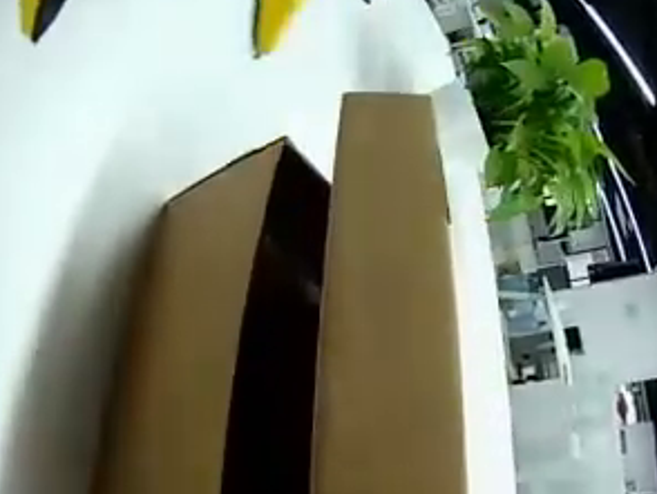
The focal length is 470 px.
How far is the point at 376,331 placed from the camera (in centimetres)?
13.6

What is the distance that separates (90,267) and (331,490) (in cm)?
17.2

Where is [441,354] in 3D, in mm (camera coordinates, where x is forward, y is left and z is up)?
(129, -32, -30)

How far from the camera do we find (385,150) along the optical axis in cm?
19.2

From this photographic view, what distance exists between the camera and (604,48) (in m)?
4.83

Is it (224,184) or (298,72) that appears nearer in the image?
(224,184)

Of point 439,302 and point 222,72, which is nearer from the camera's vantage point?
point 439,302

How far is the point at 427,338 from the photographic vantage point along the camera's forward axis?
0.13 m

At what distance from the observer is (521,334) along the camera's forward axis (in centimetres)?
405.9

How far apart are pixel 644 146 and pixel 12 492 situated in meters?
6.10

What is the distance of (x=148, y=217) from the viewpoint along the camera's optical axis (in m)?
0.26

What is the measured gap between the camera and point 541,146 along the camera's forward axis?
0.62 m

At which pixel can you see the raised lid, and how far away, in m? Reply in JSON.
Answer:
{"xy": [389, 472], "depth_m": 0.108}

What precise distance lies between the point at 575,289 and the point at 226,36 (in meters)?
5.45

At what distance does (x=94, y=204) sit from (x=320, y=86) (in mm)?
352

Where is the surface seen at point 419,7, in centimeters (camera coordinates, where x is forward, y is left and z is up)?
(136.4, -26.0, 79.0)

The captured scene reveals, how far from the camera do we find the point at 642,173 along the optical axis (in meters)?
4.74

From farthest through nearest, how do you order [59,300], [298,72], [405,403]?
[298,72]
[59,300]
[405,403]
